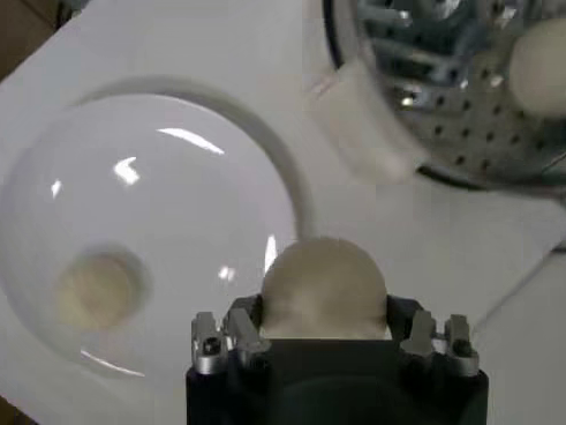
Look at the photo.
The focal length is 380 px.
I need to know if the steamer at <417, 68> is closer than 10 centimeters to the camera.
No

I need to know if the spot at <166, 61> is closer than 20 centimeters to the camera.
No

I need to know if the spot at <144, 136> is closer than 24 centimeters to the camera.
No

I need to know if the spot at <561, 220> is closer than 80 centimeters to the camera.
Yes

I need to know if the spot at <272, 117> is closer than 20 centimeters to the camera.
No

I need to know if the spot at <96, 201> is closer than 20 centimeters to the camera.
No

